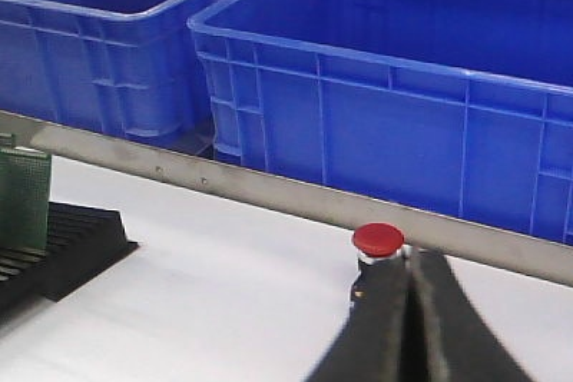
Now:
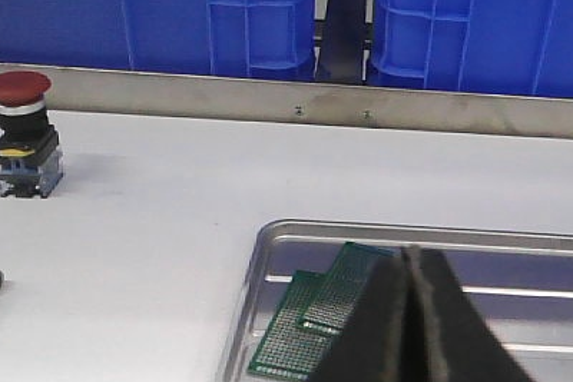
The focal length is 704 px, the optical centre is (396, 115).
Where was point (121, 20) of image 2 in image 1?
[458, 174]
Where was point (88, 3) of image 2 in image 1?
[433, 157]
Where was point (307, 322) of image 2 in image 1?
out of view
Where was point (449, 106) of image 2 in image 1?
out of view
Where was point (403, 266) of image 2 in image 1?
on the gripper
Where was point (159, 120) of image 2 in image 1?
[476, 267]
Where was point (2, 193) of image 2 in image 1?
hidden
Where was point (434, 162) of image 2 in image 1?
out of view
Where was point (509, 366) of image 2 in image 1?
on the gripper
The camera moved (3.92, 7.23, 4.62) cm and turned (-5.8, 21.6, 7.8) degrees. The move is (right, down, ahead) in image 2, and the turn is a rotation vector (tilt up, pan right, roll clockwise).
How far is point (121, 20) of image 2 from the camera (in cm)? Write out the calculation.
Same point in image 1: (458, 174)
Lens distortion: small
With the camera's turn undone = (458, 174) rotated by (5.8, -21.6, -7.8) degrees = (190, 112)
Disparity in y = 112 - 20 = 92 px
Pixels from centre = 112 - 115 = -3 px
Depth = (focal length * move down - pixels from centre * move ahead) / disparity = (704 * 7.23 - (-3) * 4.62) / 92 = (5089.92 - (-13.86)) / 92 = 5103.78 / 92 = 55.5 cm
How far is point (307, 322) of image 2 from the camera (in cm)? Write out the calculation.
Same point in image 1: out of view, so can't triangulate
Depth by eye ≈ 37.9 cm
